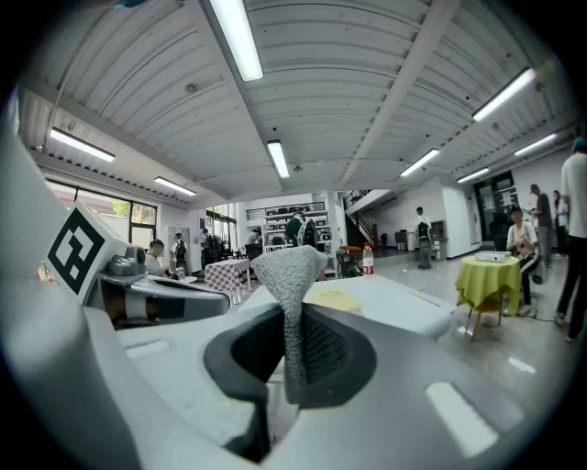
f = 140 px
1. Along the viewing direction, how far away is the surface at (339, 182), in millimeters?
Somewhere near 4338 mm.
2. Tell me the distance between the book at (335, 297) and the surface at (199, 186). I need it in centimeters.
Just about 452.1 cm.
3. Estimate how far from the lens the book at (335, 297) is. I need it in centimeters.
51.6 cm from the camera.
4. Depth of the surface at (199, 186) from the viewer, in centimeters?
Approximately 351.2 cm.
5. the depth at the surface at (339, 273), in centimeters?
Approximately 390.7 cm.
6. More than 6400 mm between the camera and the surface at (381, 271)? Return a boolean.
False
